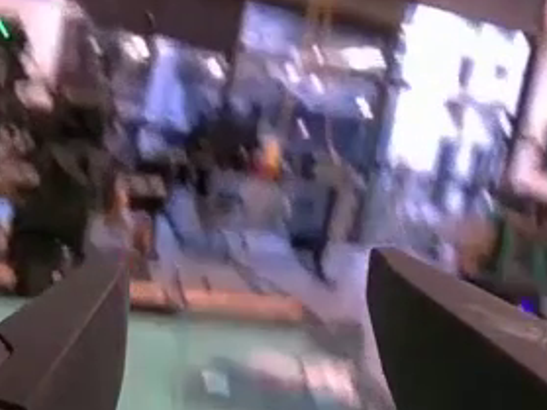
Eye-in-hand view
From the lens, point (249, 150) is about 422 centimetres away.
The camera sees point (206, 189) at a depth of 415 centimetres.
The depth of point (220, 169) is 417 centimetres.
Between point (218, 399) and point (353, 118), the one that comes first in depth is point (218, 399).
